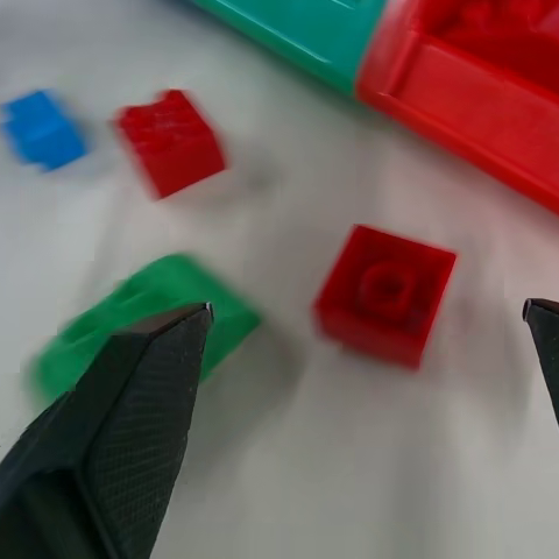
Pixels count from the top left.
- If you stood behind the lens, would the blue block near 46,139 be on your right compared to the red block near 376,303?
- No.
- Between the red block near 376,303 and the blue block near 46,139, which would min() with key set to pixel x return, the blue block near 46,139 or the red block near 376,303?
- The blue block.
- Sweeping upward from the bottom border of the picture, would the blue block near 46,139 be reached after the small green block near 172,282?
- Yes.
